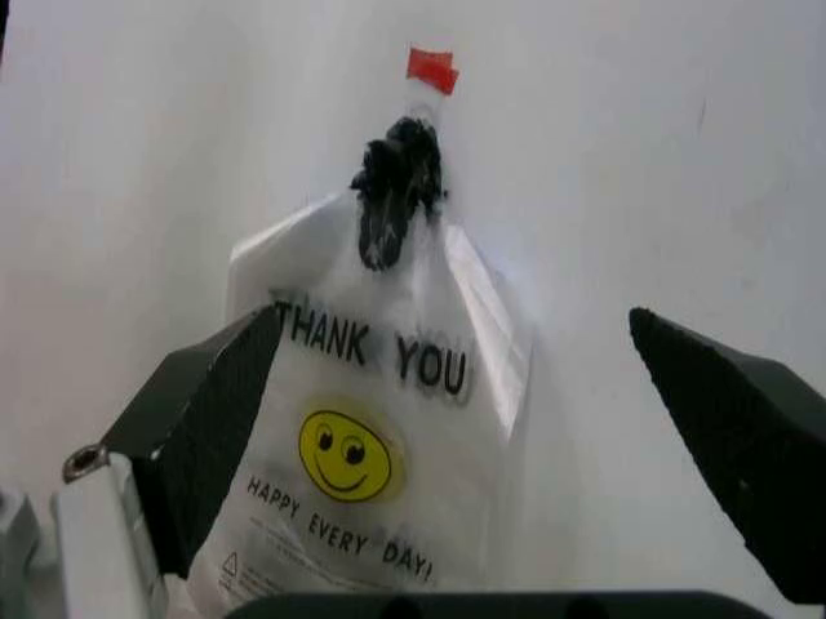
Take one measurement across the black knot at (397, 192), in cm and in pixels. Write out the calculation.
Real size ≈ 8.9 cm
Edge pixels: (356, 198), (443, 187)
Apparent size = √((443 - 356)² + (198 - 187)²) = 88 px
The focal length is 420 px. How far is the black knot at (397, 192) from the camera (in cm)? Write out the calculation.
Distance = focal length · real size / apparent size = 420 · 8.9 / 88 = 42.5 cm
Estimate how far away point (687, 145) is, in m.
0.359
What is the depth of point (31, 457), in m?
0.649
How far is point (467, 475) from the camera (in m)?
0.345
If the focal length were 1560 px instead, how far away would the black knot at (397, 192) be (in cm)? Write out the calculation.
Distance = focal length · real size / apparent size = 1560 · 8.9 / 88 = 157.8 cm
